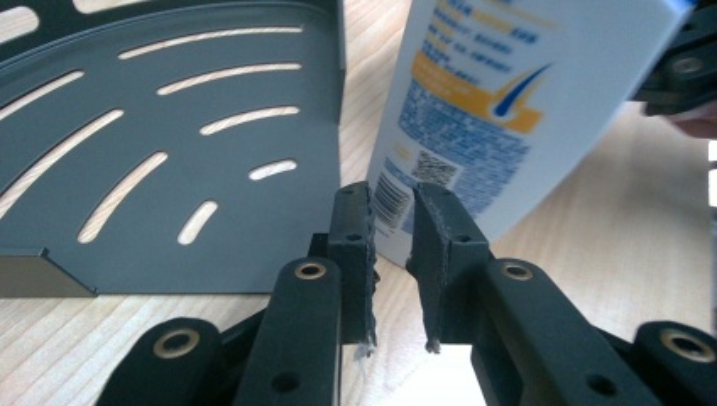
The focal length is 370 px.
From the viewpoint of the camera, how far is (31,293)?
13.8cm

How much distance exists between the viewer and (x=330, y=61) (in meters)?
0.243

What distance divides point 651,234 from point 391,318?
162mm

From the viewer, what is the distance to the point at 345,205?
0.096m

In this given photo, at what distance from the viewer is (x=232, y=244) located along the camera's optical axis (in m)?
0.165

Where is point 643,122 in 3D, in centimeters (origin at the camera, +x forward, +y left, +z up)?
(26.2, -20.5, 5.8)

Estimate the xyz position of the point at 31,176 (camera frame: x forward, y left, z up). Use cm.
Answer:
(16.8, 15.1, 1.2)

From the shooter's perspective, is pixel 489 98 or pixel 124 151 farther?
pixel 124 151

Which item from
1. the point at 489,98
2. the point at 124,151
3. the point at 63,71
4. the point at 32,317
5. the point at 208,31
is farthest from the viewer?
the point at 208,31

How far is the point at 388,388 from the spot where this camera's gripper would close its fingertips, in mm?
71

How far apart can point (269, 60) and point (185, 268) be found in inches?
5.69

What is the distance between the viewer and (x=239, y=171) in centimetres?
18.6

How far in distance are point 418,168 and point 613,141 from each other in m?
0.199

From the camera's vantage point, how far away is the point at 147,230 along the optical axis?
0.162 meters

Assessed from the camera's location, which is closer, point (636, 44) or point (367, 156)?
point (636, 44)

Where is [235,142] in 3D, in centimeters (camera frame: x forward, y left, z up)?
(19.6, 6.5, 3.2)

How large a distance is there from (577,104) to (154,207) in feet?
0.557

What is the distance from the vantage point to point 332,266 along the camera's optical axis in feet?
0.242

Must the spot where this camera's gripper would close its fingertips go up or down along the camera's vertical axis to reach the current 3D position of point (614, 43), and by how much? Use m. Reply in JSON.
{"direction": "up", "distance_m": 0.042}

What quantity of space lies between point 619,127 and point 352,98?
0.188 metres

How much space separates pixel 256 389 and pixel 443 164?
0.089 meters

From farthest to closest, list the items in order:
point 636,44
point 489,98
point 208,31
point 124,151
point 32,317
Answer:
point 208,31
point 124,151
point 32,317
point 489,98
point 636,44

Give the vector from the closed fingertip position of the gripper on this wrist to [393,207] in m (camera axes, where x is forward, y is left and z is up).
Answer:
(0.019, -0.003, 0.006)

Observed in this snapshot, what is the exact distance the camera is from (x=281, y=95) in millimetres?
219

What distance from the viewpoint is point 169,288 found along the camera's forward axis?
150mm

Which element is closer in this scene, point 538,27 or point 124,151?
point 538,27

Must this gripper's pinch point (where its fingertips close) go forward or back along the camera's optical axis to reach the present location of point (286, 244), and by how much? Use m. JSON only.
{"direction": "forward", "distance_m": 0.056}
